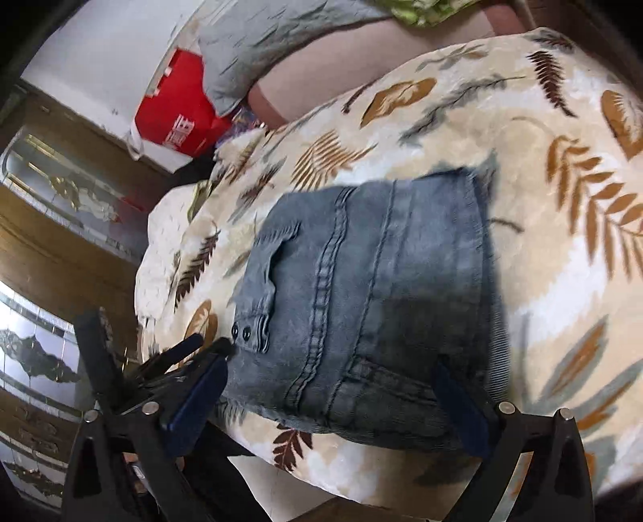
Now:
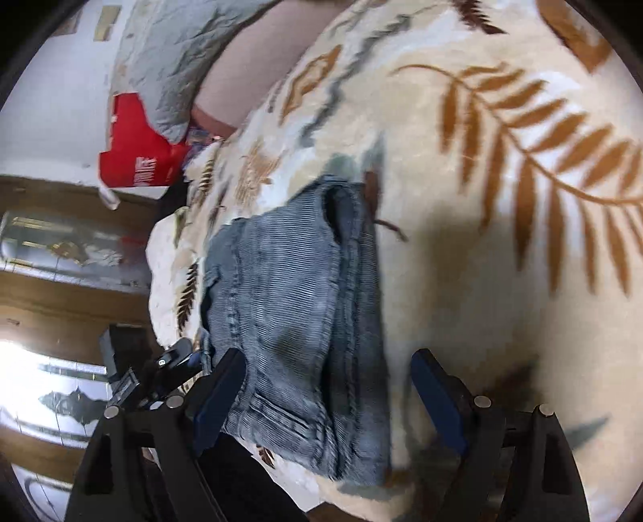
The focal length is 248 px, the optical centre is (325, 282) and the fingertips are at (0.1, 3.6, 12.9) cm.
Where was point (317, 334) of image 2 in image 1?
[464, 290]
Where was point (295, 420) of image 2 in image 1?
[425, 387]
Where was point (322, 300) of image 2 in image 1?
[467, 262]
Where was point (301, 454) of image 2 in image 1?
[427, 427]
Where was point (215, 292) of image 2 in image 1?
[293, 246]
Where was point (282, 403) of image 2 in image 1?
[401, 369]
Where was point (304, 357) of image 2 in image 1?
[447, 312]
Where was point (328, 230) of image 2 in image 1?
[475, 209]
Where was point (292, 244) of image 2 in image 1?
[431, 211]
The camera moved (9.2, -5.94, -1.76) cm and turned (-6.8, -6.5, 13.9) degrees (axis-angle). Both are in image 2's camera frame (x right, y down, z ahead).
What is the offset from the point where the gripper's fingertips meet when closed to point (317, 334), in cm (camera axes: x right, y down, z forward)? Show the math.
Match in image 1: (464, 290)
Lens distortion: too large to triangulate
Estimated depth ≈ 13.1 cm
Right of the camera = (x - centre x) · depth / focal length = (317 - 325) · 13.1 / 248 = -0.4 cm
Down from the camera = (y - centre y) · depth / focal length = (334 - 282) · 13.1 / 248 = 2.7 cm
Offset = (right, down, depth) - fingertips = (-0.4, 2.7, 13.1) - (0.1, 3.6, 12.9) = (-0.5, -0.9, 0.2) cm
If I closed now, would that point be between the fingertips? yes
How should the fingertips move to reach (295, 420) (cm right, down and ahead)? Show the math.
Match in image 1: (425, 387)
Lens distortion: too large to triangulate
Estimated depth ≈ 13.4 cm
Right of the camera ≈ -1.8 cm
Down from the camera ≈ 8.4 cm
Offset = (right, down, depth) - fingertips = (-1.8, 8.4, 13.4) - (0.1, 3.6, 12.9) = (-1.9, 4.8, 0.5) cm
If I closed now, would that point be between the fingertips? no
